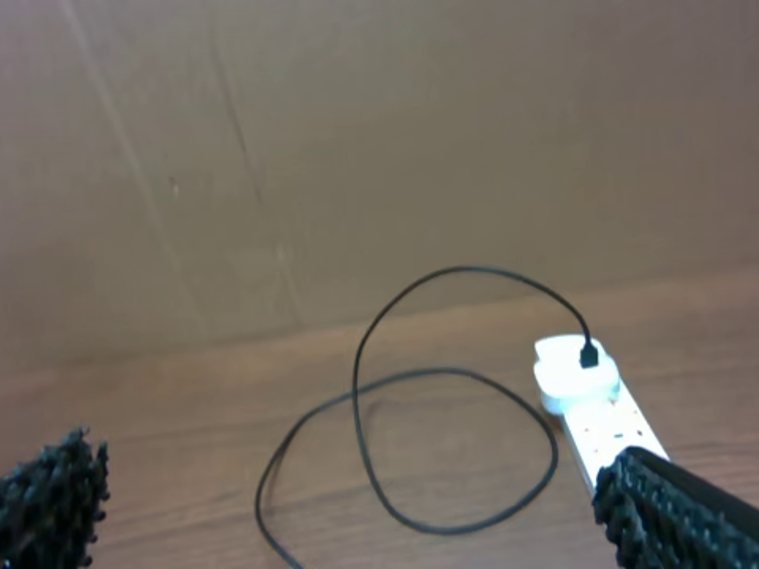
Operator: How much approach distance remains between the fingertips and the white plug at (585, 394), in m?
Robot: Around 0.287 m to go.
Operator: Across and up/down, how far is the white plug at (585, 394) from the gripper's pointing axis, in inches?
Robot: Move 7.3 in right and 7.8 in down.
